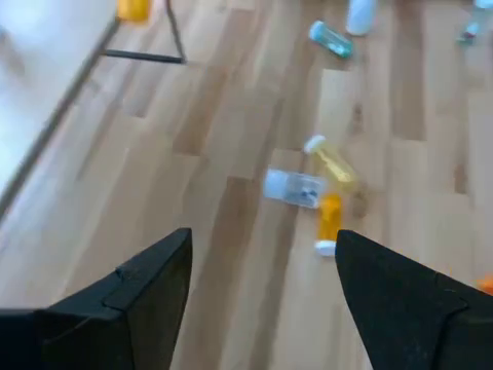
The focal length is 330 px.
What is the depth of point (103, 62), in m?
0.509
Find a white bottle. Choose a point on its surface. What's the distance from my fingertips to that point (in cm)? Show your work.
Where the fingertips would meet: pixel (271, 245), depth ~ 11.0 cm
White bottle: pixel (357, 22), depth ~ 47.4 cm
Ahead = object depth - fingertip depth = 47.4 - 11.0 = 36.4 cm
Right of the fingertips ~ 15.9 cm
Down from the fingertips ~ -25.7 cm
Total distance = sqrt(ahead**2 + right**2 + down**2) = sqrt(36.4**2 + 15.9**2 + (-25.7)**2) = 47.3 cm
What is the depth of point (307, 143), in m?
0.409
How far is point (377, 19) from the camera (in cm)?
50.1
